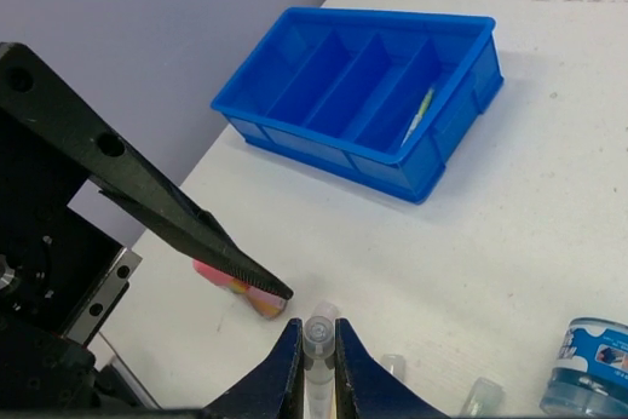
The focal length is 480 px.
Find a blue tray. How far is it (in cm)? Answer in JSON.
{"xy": [298, 103], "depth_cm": 66.4}
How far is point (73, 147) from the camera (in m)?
0.159
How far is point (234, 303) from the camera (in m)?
0.588
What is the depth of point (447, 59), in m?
0.570
